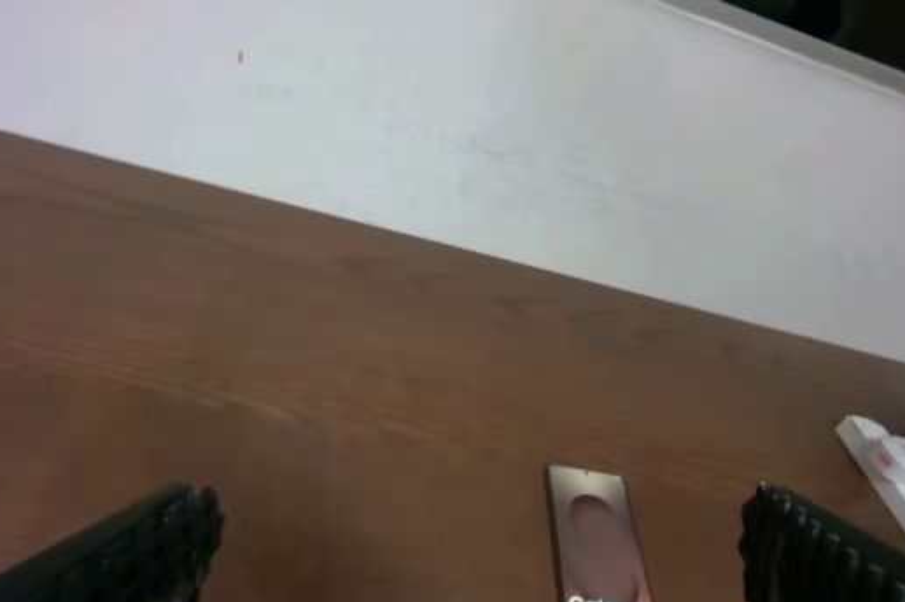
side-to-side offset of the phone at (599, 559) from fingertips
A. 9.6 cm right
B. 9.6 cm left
A. 9.6 cm right
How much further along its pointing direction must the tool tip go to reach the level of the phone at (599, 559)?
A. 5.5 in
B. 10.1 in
B. 10.1 in
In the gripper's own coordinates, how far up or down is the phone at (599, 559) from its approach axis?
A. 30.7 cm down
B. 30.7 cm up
A. 30.7 cm down
